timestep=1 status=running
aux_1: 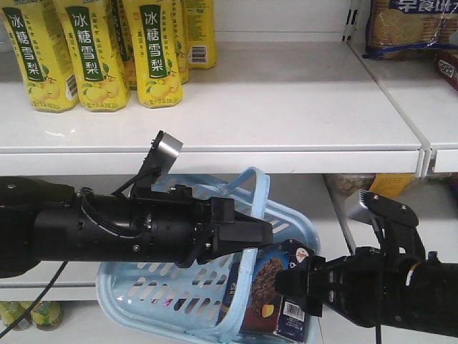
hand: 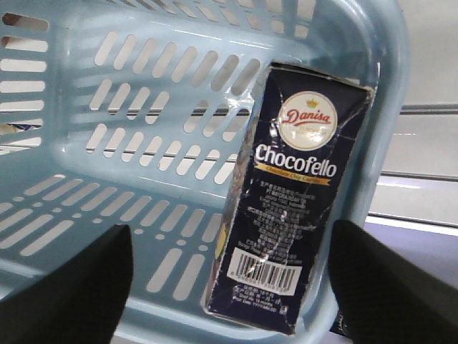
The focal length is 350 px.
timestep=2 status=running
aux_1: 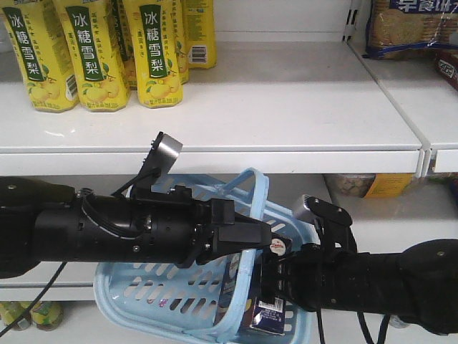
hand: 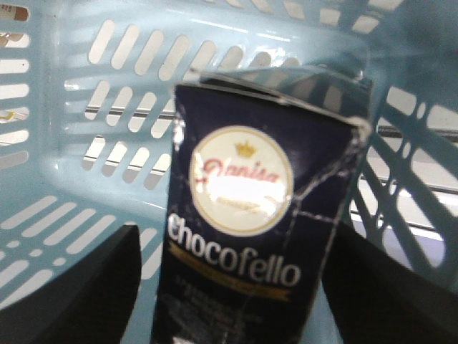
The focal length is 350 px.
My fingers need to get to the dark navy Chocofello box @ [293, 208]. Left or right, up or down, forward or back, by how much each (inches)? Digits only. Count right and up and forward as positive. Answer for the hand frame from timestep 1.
[1.0, 0.2, 0.7]
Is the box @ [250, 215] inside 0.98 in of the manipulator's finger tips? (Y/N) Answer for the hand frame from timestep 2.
N
